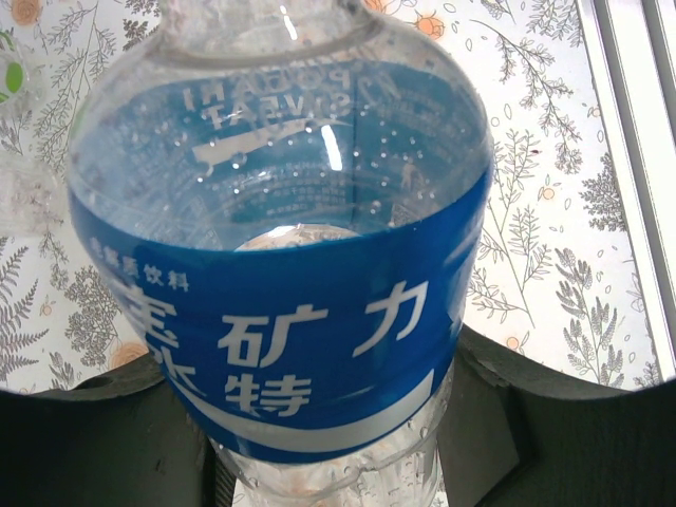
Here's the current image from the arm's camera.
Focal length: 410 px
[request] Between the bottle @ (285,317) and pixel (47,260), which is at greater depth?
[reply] pixel (47,260)
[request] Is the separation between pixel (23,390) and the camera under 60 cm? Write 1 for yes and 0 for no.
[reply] 1
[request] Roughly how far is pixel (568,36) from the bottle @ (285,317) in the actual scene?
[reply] 33.2 cm
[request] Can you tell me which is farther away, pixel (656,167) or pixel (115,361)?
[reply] pixel (115,361)
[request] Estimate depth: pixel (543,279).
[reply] 28.6 cm
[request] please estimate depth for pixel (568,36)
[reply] 28.5 cm
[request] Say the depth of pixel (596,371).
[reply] 28.0 cm
